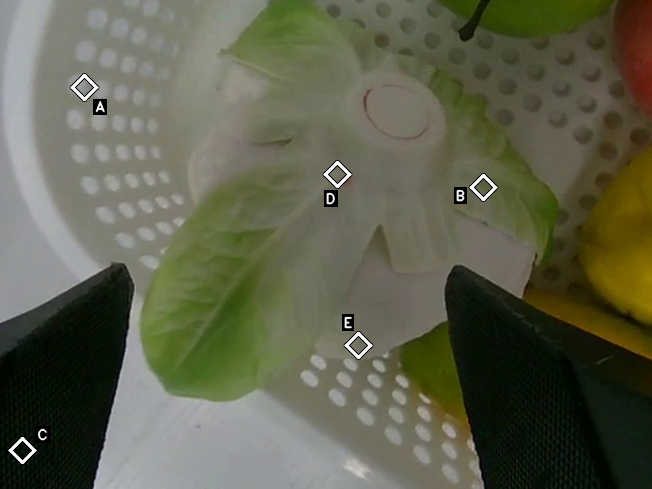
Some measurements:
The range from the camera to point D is 165 mm.
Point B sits 177 mm from the camera.
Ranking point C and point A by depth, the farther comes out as point A.
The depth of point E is 175 mm.
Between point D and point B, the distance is 47 mm.
